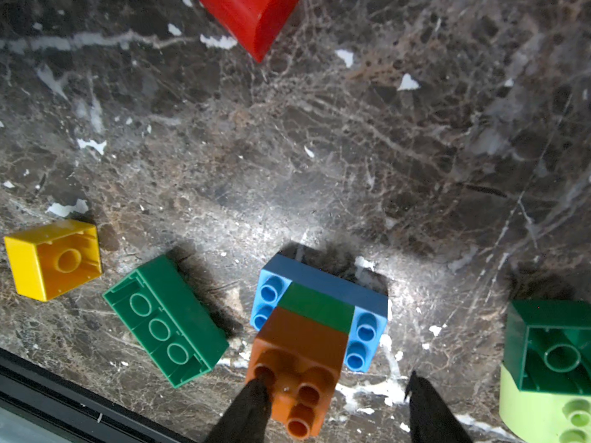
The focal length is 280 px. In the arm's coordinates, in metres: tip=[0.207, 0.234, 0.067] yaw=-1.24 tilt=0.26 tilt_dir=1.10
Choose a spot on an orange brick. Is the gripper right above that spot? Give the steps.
Orange brick: at (298, 352)
Spot straight below the gripper: (336, 388)
Gap right in the image ~ -0.014 m
Gap up in the image ~ 0.009 m
Image right, in the arm's axes = (cos(yaw), sin(yaw)) = (cos(-1.24), sin(-1.24)) = (0.325, -0.946)
Image up, in the arm's axes = (-sin(yaw), cos(yaw)) = (0.946, 0.325)
Move = gap right * image right + gap up * image up = -0.014 * (0.325, -0.946) + 0.009 * (0.946, 0.325) = (0.004, 0.016) m
Target = tip + move = (0.207, 0.234) + (0.004, 0.016) = (0.211, 0.250) m
Length of the move = sqrt(0.004**2 + 0.016**2) = 0.016 m
Lined up (within 0.02 m)? 0.016 < 0.02, so yes
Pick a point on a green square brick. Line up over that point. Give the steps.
Green square brick: at (560, 348)
Spot straight below the gripper: (336, 388)
Gap right in the image ~ 0.090 m
Gap up in the image ~ -0.006 m (measured in the arm's xy plane; from this camera angle, the point appears above the landing spot)
Image right, in the arm's axes = (cos(yaw), sin(yaw)) = (cos(-1.24), sin(-1.24)) = (0.325, -0.946)
Image up, in the arm's axes = (-sin(yaw), cos(yaw)) = (0.946, 0.325)
Move = gap right * image right + gap up * image up = 0.090 * (0.325, -0.946) + (-0.006) * (0.946, 0.325) = (0.024, -0.087) m
Target = tip + move = (0.207, 0.234) + (0.024, -0.087) = (0.231, 0.147) m
Length of the move = sqrt(0.024**2 + (-0.087)**2) = 0.090 m
Lined up to begin with (within 0.02 m)? 0.090 >= 0.02, so no
